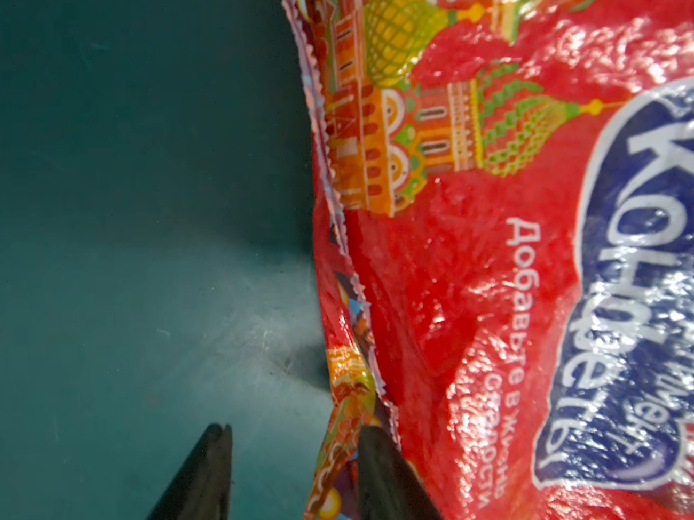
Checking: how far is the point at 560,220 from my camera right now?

0.09 m.

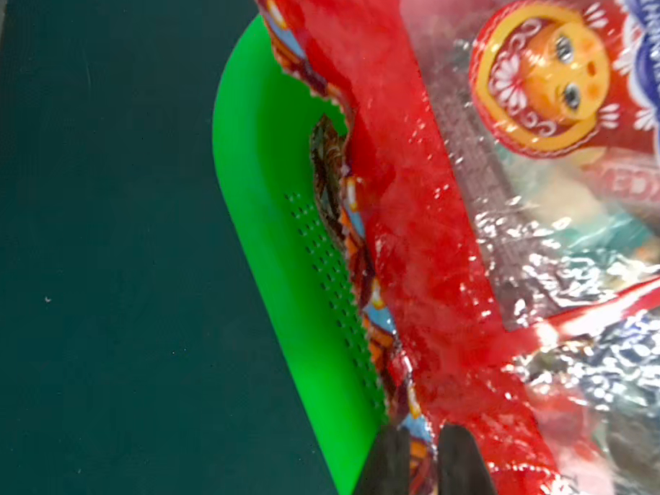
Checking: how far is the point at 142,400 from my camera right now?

0.28 m.

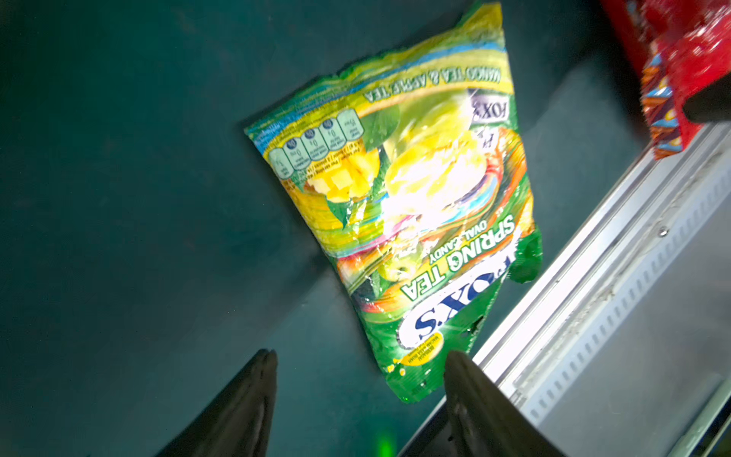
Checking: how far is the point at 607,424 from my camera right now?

0.30 m.

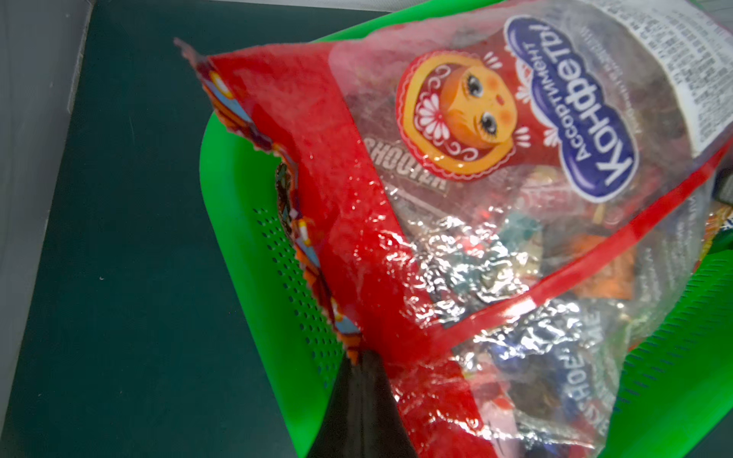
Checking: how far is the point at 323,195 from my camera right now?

0.08 m.

